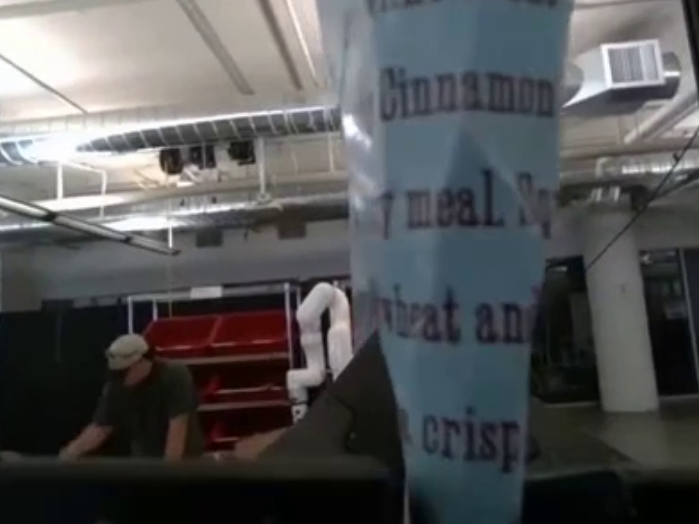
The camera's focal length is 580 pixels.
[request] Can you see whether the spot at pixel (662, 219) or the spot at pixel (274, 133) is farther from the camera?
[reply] The spot at pixel (662, 219) is more distant.
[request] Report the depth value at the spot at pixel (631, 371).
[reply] Depth: 15.7 ft.
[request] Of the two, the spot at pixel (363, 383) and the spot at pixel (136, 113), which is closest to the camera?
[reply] Looks like the spot at pixel (363, 383).
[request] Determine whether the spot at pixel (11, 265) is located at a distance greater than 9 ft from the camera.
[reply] Yep
